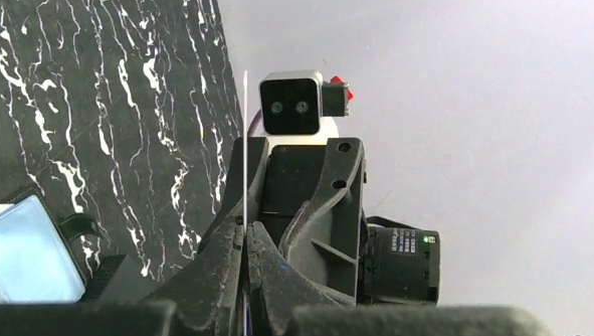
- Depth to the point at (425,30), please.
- Around 667 mm.
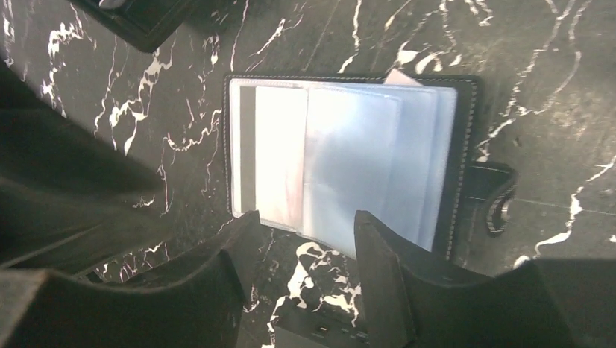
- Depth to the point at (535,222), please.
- Around 153 mm.
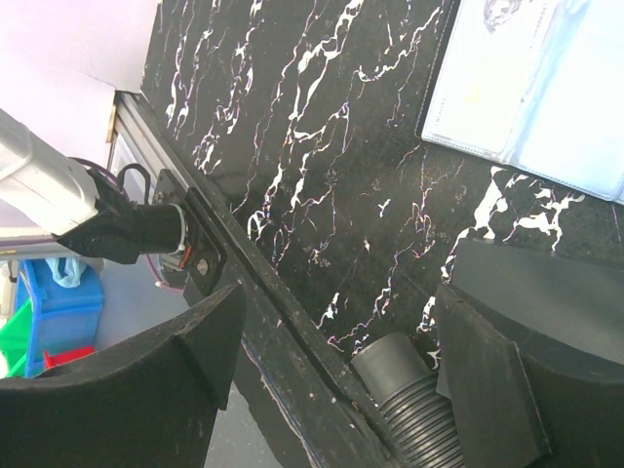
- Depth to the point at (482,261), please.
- Around 234 mm.
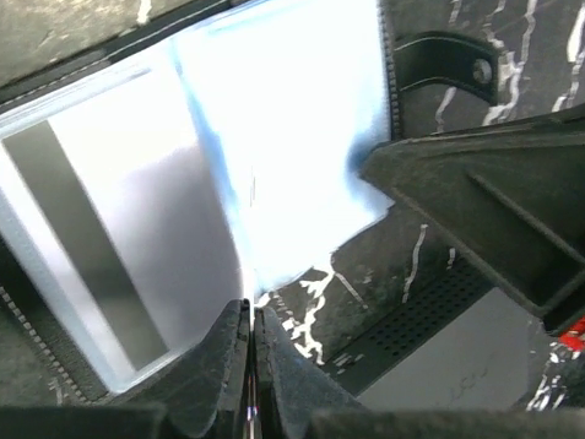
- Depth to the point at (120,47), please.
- Around 146 mm.
